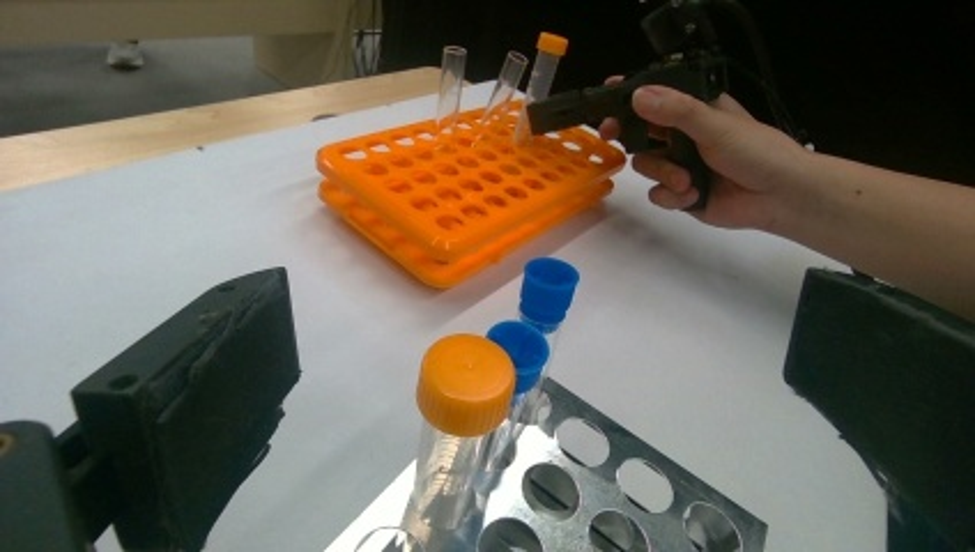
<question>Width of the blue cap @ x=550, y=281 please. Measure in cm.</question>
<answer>1.4 centimeters or so.</answer>
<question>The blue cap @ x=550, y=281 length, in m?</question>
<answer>Estimated 0.021 meters.</answer>
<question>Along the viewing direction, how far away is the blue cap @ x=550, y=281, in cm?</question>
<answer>Around 15.0 centimeters.</answer>
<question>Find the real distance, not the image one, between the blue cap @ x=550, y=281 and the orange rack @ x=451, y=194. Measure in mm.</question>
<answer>Just about 190 millimeters.</answer>
